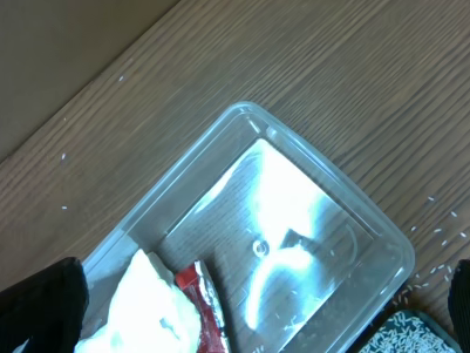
gap fingertips the red wrapper @ (192,278) ... 29cm.
